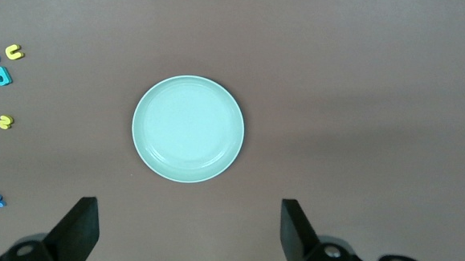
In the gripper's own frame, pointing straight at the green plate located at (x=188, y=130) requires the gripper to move down.
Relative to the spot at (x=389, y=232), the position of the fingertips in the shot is higher.
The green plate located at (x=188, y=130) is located 411 mm from the end effector's fingertips.
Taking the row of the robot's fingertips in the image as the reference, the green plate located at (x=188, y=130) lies above it.
